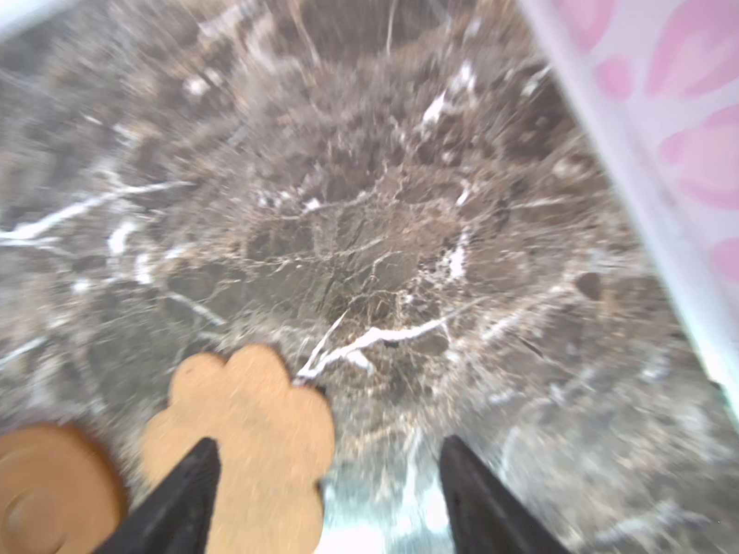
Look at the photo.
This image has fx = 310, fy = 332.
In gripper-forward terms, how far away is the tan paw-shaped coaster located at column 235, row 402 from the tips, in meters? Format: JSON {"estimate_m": 0.075}
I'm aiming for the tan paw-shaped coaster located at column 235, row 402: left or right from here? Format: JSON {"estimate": "left"}
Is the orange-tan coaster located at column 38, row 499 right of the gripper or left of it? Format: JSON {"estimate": "left"}
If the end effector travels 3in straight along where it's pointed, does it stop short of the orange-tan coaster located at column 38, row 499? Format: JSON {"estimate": false}
